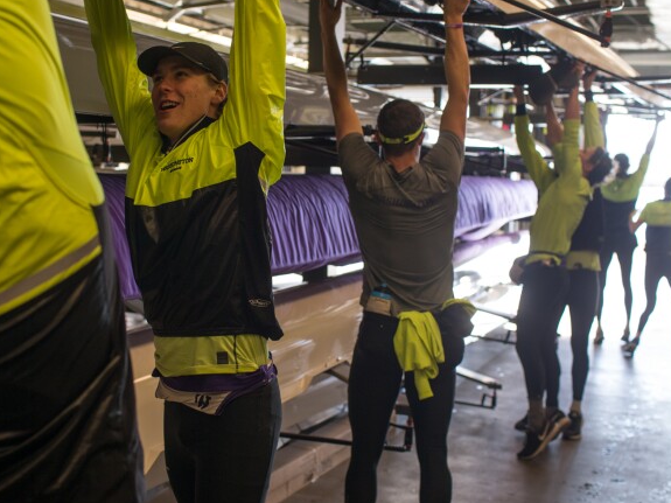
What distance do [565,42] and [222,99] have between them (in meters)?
2.87

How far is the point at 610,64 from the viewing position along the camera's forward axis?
17.5 feet

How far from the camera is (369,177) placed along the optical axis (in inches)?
113

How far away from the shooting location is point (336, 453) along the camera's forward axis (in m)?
4.52

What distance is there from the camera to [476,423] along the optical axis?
532 centimetres

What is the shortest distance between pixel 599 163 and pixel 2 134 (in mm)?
4893

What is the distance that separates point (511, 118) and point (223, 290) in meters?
7.55

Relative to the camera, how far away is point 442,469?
2995 millimetres

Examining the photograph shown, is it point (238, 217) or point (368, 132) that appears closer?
point (238, 217)

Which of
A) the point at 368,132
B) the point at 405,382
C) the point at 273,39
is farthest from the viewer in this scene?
the point at 368,132

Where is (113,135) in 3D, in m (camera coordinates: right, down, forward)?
(-0.99, -0.52, 3.87)

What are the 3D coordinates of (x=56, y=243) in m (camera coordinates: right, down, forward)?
(-0.30, -0.01, 0.94)

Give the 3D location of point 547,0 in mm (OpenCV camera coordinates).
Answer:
(1159, -1375, 4890)

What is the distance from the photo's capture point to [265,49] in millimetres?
1677

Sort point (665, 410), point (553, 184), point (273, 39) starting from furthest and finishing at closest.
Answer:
1. point (665, 410)
2. point (553, 184)
3. point (273, 39)

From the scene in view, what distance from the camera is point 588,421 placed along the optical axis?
5472 mm

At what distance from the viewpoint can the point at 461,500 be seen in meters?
4.08

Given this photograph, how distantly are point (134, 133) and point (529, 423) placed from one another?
11.2 ft

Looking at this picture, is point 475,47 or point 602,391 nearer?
point 475,47

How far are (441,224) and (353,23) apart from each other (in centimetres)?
973

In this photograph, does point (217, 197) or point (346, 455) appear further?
point (346, 455)

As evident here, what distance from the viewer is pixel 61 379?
0.98 metres

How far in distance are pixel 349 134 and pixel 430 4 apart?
0.69m
